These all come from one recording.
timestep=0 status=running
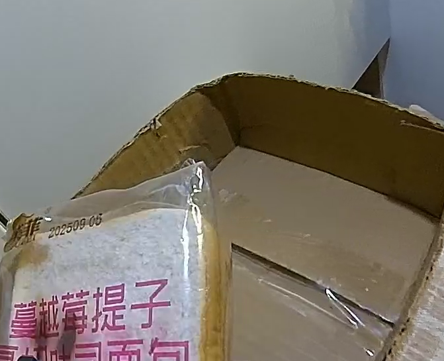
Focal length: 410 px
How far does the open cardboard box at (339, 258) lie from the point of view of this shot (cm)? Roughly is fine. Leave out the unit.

21

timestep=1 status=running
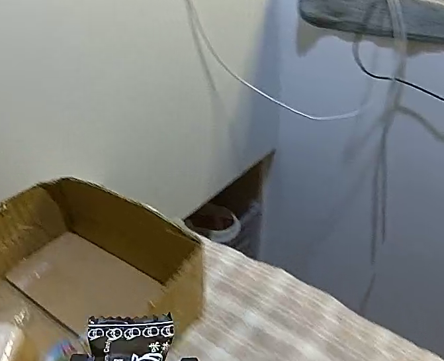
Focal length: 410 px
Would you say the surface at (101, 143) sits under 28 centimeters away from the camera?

no

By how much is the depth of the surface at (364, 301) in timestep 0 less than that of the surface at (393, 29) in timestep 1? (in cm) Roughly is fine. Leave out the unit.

34

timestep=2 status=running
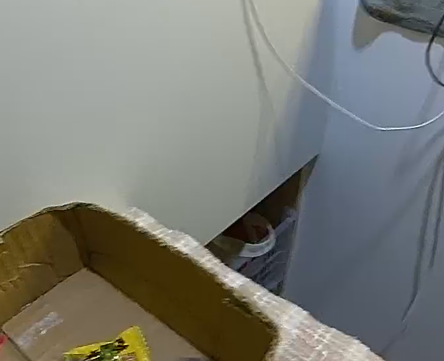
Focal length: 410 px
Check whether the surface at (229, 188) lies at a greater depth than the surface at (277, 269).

no

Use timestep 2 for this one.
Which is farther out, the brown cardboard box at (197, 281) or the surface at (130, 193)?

surface at (130, 193)

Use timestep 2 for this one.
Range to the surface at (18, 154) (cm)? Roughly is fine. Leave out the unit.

25

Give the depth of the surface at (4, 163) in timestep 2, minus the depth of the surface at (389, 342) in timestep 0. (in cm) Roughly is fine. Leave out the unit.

7

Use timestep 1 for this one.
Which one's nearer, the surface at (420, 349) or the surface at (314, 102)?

surface at (420, 349)

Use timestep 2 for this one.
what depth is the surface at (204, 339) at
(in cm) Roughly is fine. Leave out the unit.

22

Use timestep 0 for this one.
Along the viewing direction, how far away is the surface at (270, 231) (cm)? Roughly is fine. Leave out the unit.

24

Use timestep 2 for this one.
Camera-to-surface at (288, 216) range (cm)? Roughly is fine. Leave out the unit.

74

